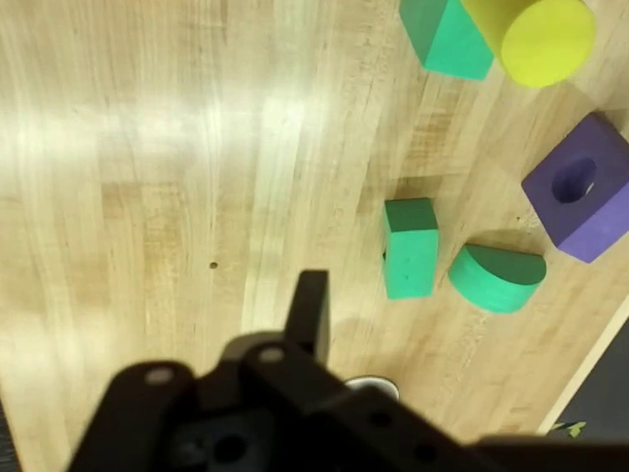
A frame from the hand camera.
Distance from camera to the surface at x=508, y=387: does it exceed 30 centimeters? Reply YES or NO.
YES.
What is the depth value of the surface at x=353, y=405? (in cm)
9.2 centimeters.
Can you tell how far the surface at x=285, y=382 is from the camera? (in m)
0.108 meters.
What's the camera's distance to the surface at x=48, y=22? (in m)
0.368 meters.
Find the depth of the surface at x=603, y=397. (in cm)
242.2 centimeters.
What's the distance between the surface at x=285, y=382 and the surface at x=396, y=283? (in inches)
14.8 inches.
